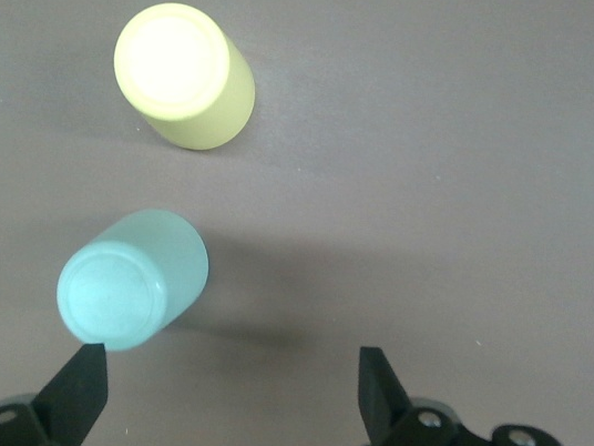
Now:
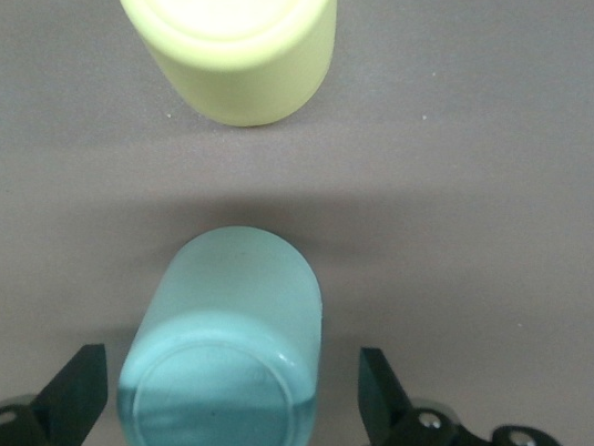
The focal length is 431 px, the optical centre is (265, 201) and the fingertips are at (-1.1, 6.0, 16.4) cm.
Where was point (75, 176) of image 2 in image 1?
[68, 153]
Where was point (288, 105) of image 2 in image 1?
[212, 142]
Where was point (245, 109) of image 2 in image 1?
[183, 140]
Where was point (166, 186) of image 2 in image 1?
[125, 174]
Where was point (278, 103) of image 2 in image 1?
[201, 140]
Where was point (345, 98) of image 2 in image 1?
[252, 145]
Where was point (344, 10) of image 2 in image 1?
[262, 92]
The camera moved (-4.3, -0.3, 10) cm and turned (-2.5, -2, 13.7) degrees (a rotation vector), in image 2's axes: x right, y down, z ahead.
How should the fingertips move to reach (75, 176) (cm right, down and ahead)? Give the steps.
Same point in image 1: (68, 153)
Lens distortion: small
Corrected for the turn = (68, 153) rotated by (2.5, 2, -13.7) degrees = (77, 181)
Parallax in y = 181 - 176 = 5 px, too small to triangulate
Depth by eye ~ 19.2 cm
Right of the camera = (x - centre x) * depth / focal length = (75 - 265) * 19.2 / 431 = -8.5 cm
Down from the camera = (y - centre y) * depth / focal length = (176 - 201) * 19.2 / 431 = -1.1 cm
From the fingertips = (right, down, depth) - fingertips = (-8.5, -1.1, 19.2) - (-1.1, 6.0, 16.4) = (-7.4, -7.1, 2.8) cm
Is that point where the fingertips would close? no
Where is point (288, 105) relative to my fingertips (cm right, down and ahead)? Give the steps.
Same point in image 1: (212, 142)
Lens distortion: small
Corrected for the turn = (212, 142) rotated by (2.5, 2, -13.7) degrees = (212, 136)
Parallax in x = 212 - 288 = -76 px
Pixels from centre = 212 - 265 = -53 px
Depth = (focal length * move right - pixels from centre * move ahead) / parallax = (431 * (-4.3) - (-53) * 10) / (-76) = (-1853.3 - (-530)) / (-76) = -1323.3 / (-76) = 17.4 cm
Right of the camera = (x - centre x) * depth / focal length = (288 - 265) * 17.4 / 431 = 0.9 cm
Down from the camera = (y - centre y) * depth / focal length = (105 - 201) * 17.4 / 431 = -3.9 cm
From the fingertips = (right, down, depth) - fingertips = (0.9, -3.9, 17.4) - (-1.1, 6.0, 16.4) = (2.0, -9.9, 1.0) cm
Is that point where the fingertips would close? no
